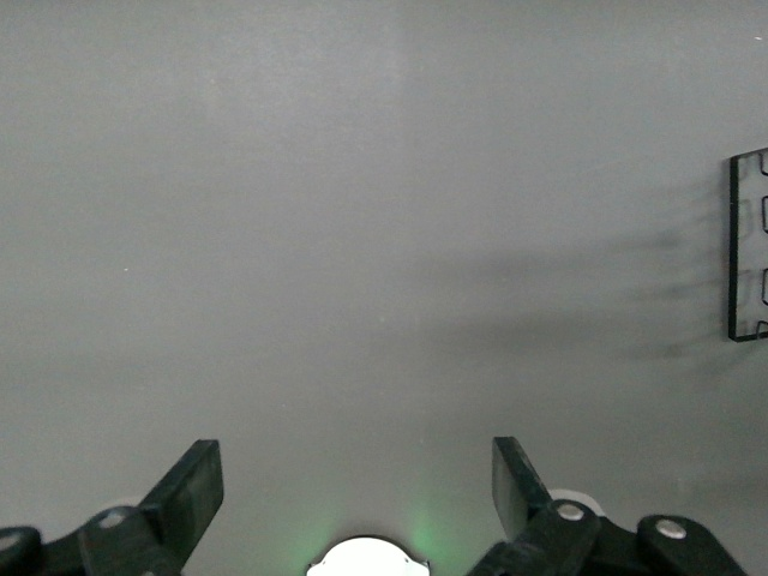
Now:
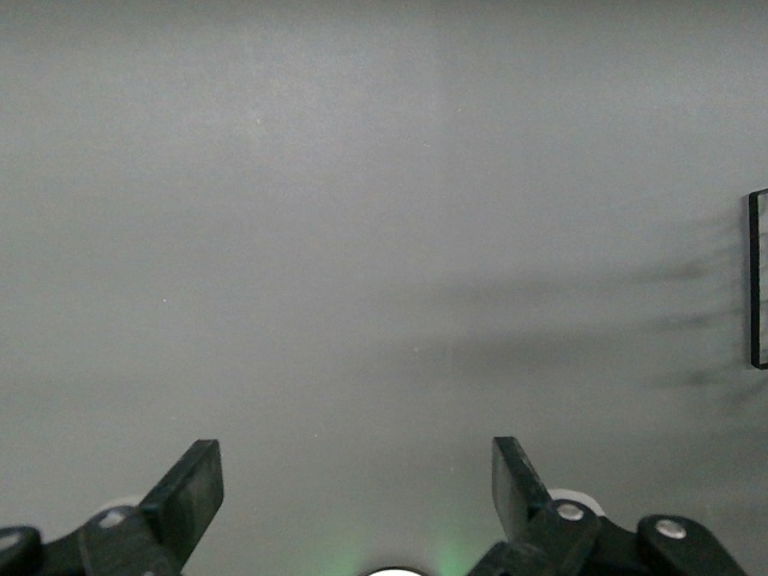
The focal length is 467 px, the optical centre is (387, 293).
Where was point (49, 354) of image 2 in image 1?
[13, 324]
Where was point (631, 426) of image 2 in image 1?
[603, 399]
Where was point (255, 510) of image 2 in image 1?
[226, 479]
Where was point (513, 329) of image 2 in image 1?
[481, 299]
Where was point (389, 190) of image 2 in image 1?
[350, 154]
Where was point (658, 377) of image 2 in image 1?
[631, 349]
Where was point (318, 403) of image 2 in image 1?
[285, 374]
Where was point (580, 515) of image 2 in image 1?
on the gripper
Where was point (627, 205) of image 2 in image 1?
[600, 170]
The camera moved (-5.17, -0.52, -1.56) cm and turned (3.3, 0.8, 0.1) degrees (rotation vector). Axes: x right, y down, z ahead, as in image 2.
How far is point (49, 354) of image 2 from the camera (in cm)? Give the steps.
Same point in image 1: (13, 324)
Lens distortion: small
Without the rotation = (13, 324) rotated by (-3.3, -0.8, -0.1) degrees = (0, 352)
Parallax in x = 0 - 49 = -49 px
Pixels from centre = 0 - 387 = -387 px
Depth = (focal length * move right - pixels from centre * move ahead) / parallax = (467 * (-5.17) - (-387) * (-1.56)) / (-49) = (-2414.39 - 603.72) / (-49) = -3018.11 / (-49) = 61.6 cm
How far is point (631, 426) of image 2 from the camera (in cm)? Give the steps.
Same point in image 1: (603, 399)
Lens distortion: small
Without the rotation = (603, 399) rotated by (-3.3, -0.8, -0.1) degrees = (598, 427)
Parallax in x = 598 - 631 = -33 px
Pixels from centre = 598 - 387 = 211 px
Depth = (focal length * move right - pixels from centre * move ahead) / parallax = (467 * (-5.17) - 211 * (-1.56)) / (-33) = (-2414.39 - (-329.16)) / (-33) = -2085.23 / (-33) = 63.2 cm
